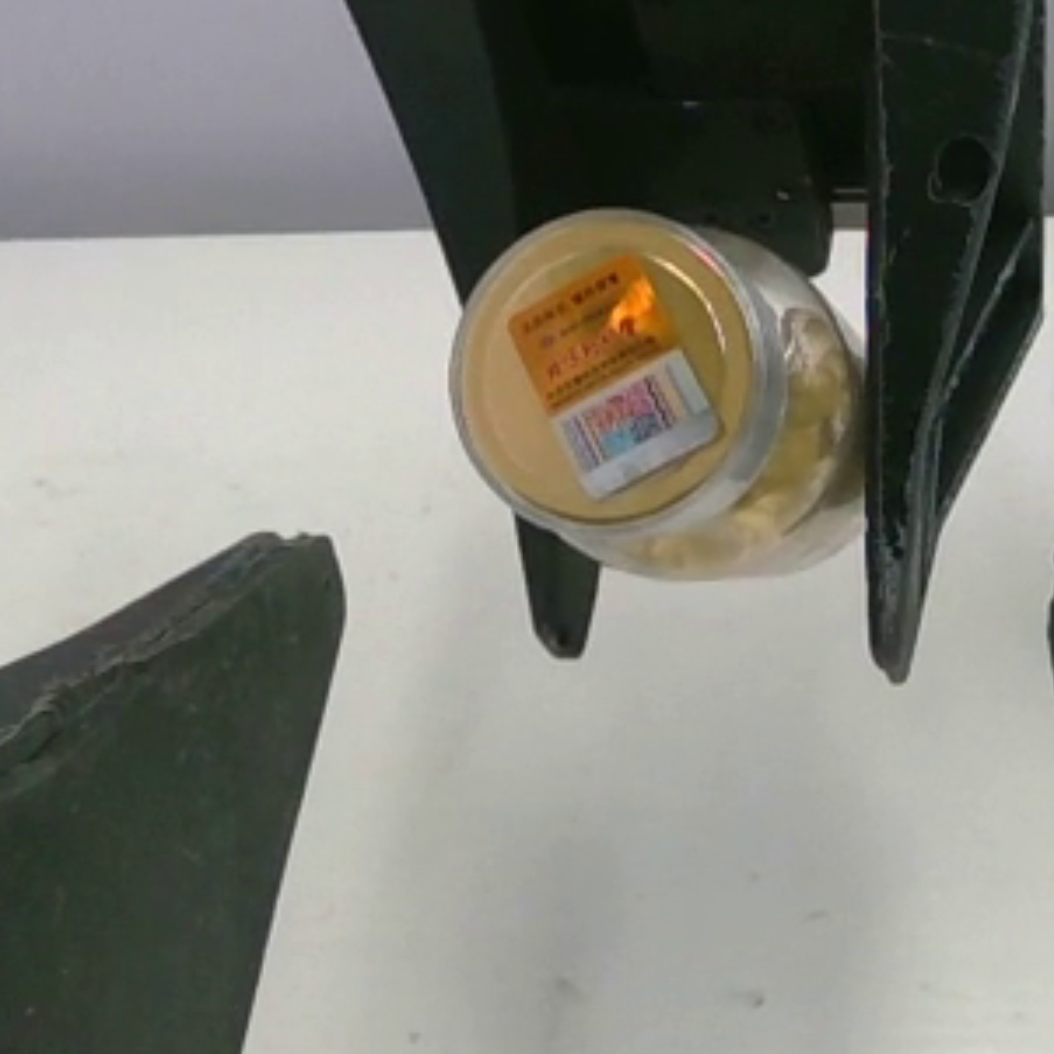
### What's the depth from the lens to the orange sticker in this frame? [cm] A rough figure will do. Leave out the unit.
16

